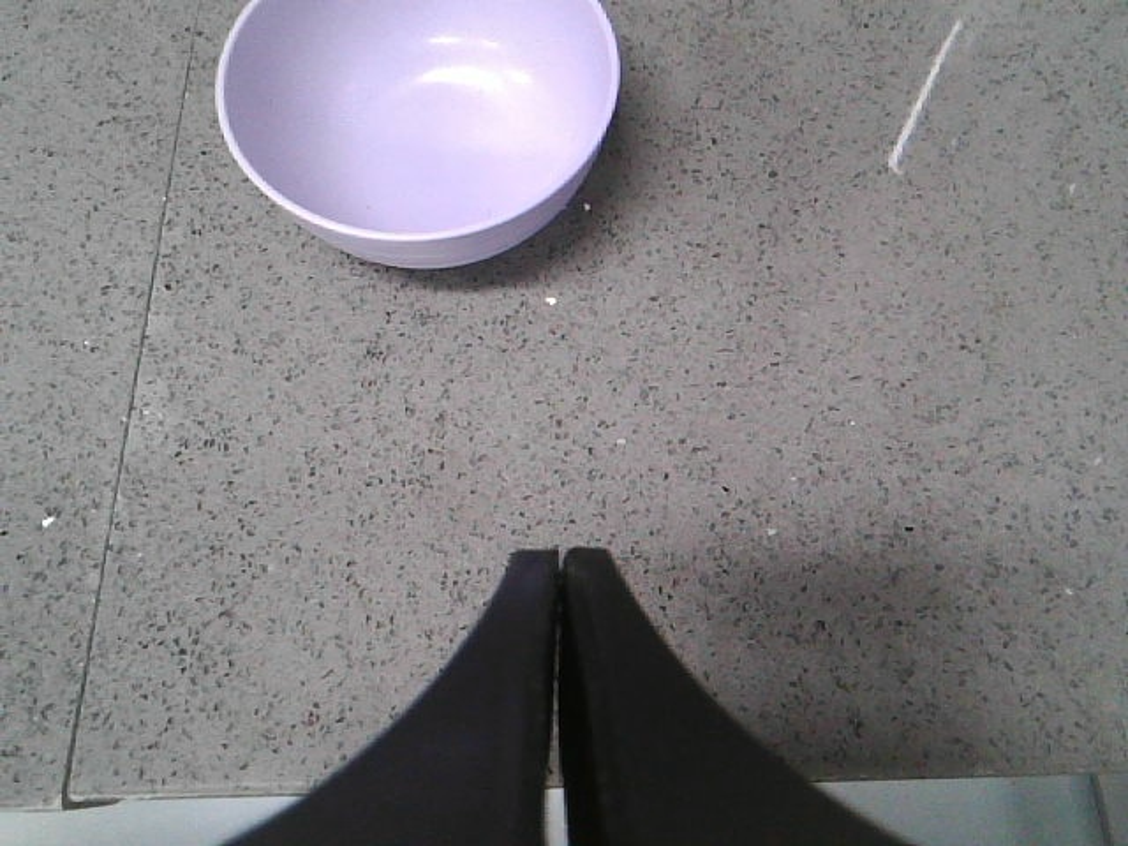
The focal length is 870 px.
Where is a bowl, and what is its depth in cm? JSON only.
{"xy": [418, 122], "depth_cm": 34.3}
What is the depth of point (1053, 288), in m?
0.323
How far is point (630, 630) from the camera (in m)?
0.093
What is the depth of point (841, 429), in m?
0.302
